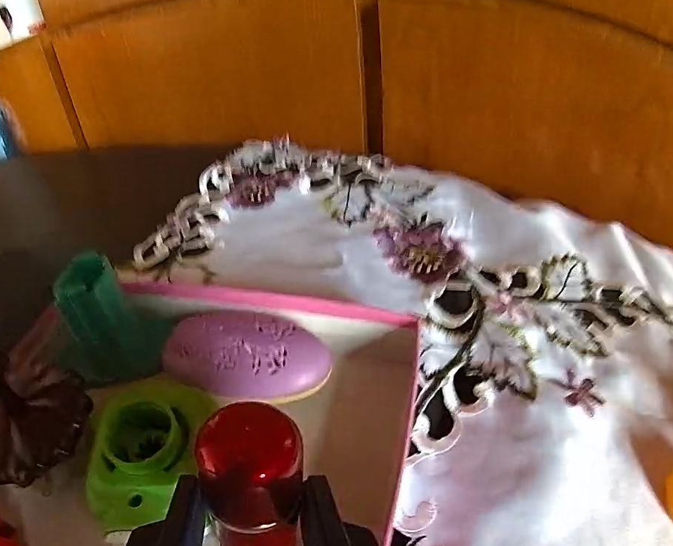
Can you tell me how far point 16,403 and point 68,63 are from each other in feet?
1.582

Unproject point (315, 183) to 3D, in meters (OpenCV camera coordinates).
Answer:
(-0.014, -0.070, 0.348)

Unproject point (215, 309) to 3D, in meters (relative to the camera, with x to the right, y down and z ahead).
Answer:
(-0.058, 0.017, 0.210)

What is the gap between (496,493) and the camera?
160 mm

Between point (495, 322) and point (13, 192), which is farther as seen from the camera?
point (13, 192)

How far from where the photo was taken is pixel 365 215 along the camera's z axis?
1.015 ft

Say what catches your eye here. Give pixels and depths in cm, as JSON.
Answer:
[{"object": "red cylindrical cap", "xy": [251, 480], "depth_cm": 9.4}, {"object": "embroidered white cloth", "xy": [518, 443], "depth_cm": 17.7}, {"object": "lilac oval soap", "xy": [246, 358], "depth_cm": 17.9}]

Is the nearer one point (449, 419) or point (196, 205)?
point (449, 419)

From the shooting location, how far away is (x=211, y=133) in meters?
0.468

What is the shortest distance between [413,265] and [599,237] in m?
0.166

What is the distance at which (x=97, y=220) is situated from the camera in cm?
34.4

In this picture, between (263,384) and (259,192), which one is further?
(259,192)

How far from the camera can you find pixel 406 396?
6.59 inches

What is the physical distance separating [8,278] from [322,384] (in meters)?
0.273

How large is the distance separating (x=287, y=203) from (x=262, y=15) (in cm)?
19.8

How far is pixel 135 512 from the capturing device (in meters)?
0.118

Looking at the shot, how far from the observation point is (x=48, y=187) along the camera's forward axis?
0.426 m

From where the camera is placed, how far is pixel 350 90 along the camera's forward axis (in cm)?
39.4
